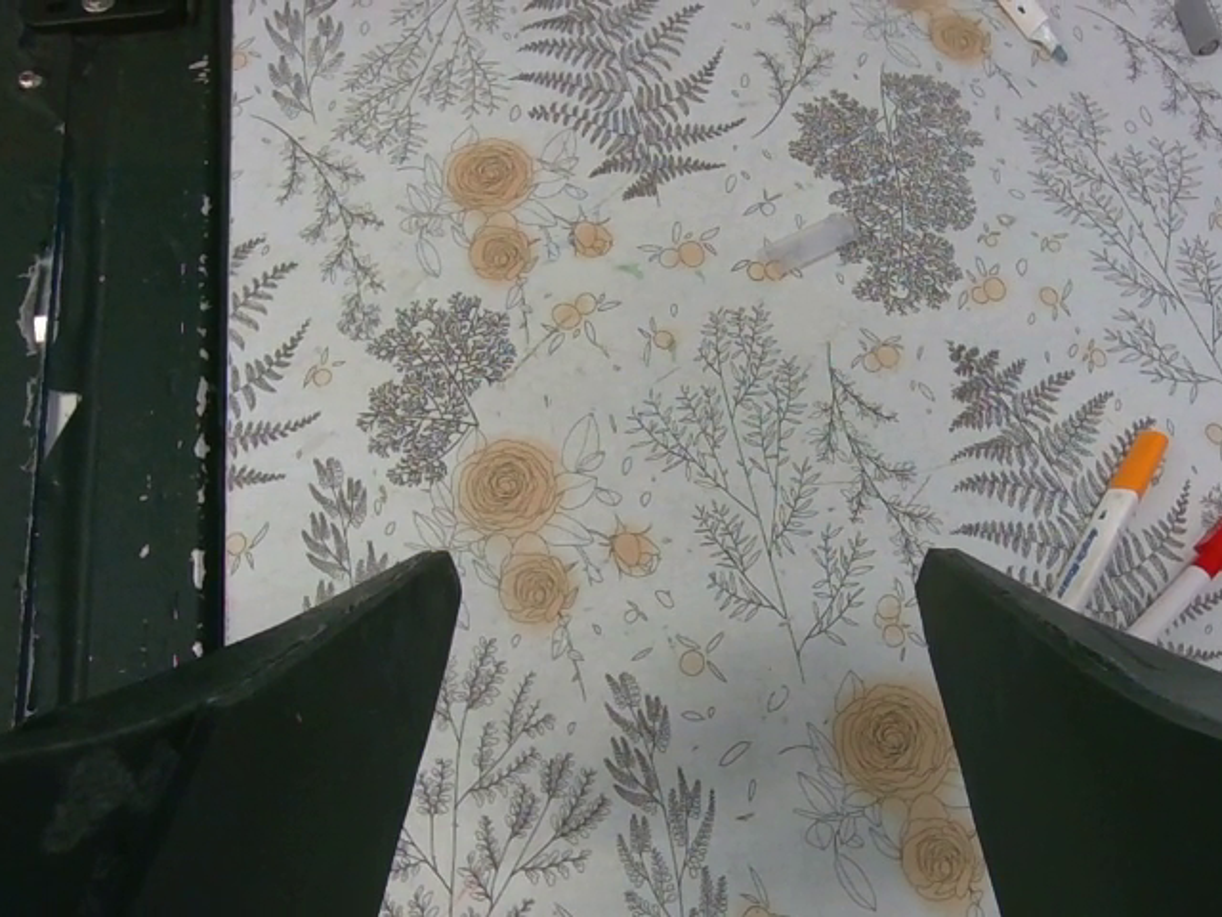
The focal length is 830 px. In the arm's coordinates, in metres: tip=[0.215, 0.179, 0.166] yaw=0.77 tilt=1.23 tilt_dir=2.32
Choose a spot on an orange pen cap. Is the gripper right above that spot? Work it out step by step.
Orange pen cap: pixel (1140, 459)
Where the gripper would land: (674, 671)
Error right in the image ≈ 0.183 m
Error up in the image ≈ 0.079 m
Image right, in the arm's axes = (cos(yaw), sin(yaw)) = (cos(0.77), sin(0.77)) = (0.718, 0.696)
Image up, in the arm's axes = (-sin(yaw), cos(yaw)) = (-0.696, 0.718)
Move = error right × image right + error up × image up = 0.183 × (0.718, 0.696) + 0.079 × (-0.696, 0.718) = (0.076, 0.184) m
Target = tip + move = (0.215, 0.179) + (0.076, 0.184) = (0.291, 0.363) m
Distance to move = √(0.076² + 0.184²) = 0.199 m
Lined up (within 0.02 m)? 0.199 ≥ 0.02, so no
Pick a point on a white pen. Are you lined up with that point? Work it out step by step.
White pen: pixel (1096, 543)
Where the gripper would land: (674, 671)
Error right in the image ≈ 0.159 m
Error up in the image ≈ 0.045 m
Image right, in the arm's axes = (cos(yaw), sin(yaw)) = (cos(0.77), sin(0.77)) = (0.718, 0.696)
Image up, in the arm's axes = (-sin(yaw), cos(yaw)) = (-0.696, 0.718)
Move = error right × image right + error up × image up = 0.159 × (0.718, 0.696) + 0.045 × (-0.696, 0.718) = (0.083, 0.143) m
Target = tip + move = (0.215, 0.179) + (0.083, 0.143) = (0.298, 0.322) m
Distance to move = √(0.083² + 0.143²) = 0.165 m
Lined up (within 0.02 m)? 0.165 ≥ 0.02, so no
